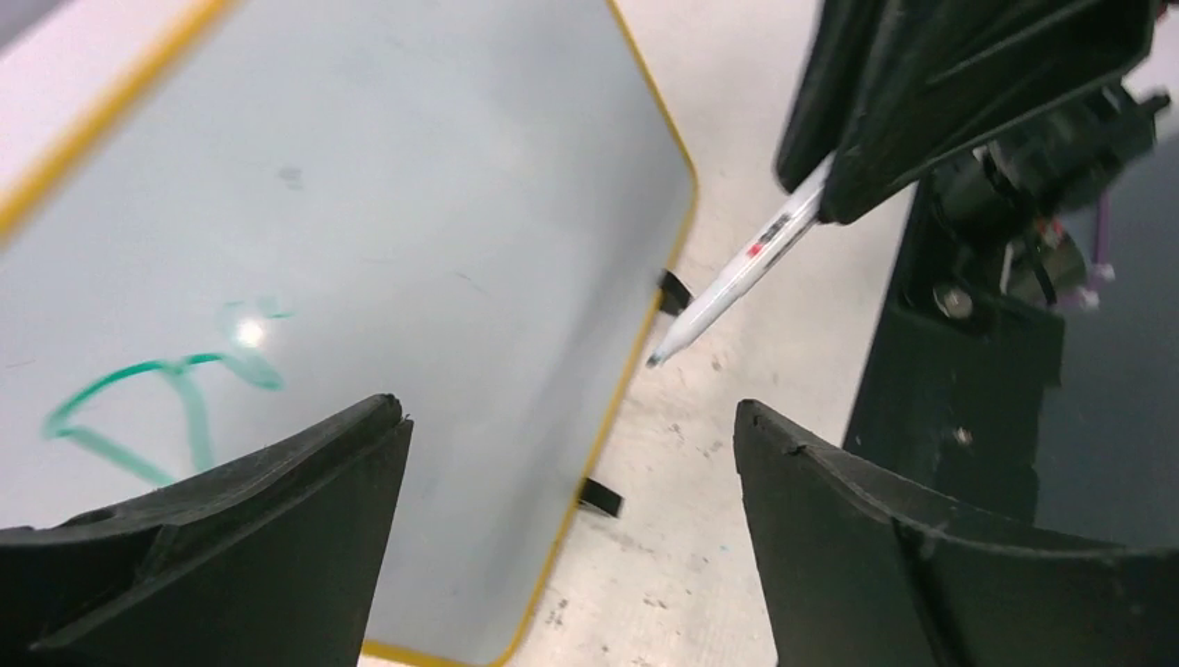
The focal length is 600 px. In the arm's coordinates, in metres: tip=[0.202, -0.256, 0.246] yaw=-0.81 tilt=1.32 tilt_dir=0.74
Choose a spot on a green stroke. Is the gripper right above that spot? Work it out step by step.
Green stroke: pixel (195, 412)
Going straight down, the gripper lands at: (540, 522)
Offset right in the picture ≈ -0.116 m
Offset up in the picture ≈ 0.011 m
Picture right, in the arm's axes = (cos(yaw), sin(yaw)) = (cos(-0.81), sin(-0.81)) = (0.689, -0.724)
Picture up, in the arm's axes = (-sin(yaw), cos(yaw)) = (0.724, 0.689)
Move = offset right × picture right + offset up × picture up = -0.116 × (0.689, -0.724) + 0.011 × (0.724, 0.689) = (-0.072, 0.092) m
Target = tip + move = (0.202, -0.256) + (-0.072, 0.092) = (0.130, -0.164) m
Length of the move = √((-0.072)² + 0.092²) = 0.117 m
Lined up (within 0.02 m)? 0.117 ≥ 0.02, so no
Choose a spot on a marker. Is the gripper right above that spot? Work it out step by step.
Marker: pixel (737, 271)
Going straight down, the gripper lands at: (540, 522)
Offset right in the picture ≈ 0.046 m
Offset up in the picture ≈ 0.041 m
Picture right, in the arm's axes = (cos(yaw), sin(yaw)) = (cos(-0.81), sin(-0.81)) = (0.689, -0.724)
Picture up, in the arm's axes = (-sin(yaw), cos(yaw)) = (0.724, 0.689)
Move = offset right × picture right + offset up × picture up = 0.046 × (0.689, -0.724) + 0.041 × (0.724, 0.689) = (0.061, -0.005) m
Target = tip + move = (0.202, -0.256) + (0.061, -0.005) = (0.263, -0.261) m
Length of the move = √(0.061² + (-0.005)²) = 0.061 m
Lined up (within 0.02 m)? 0.061 ≥ 0.02, so no
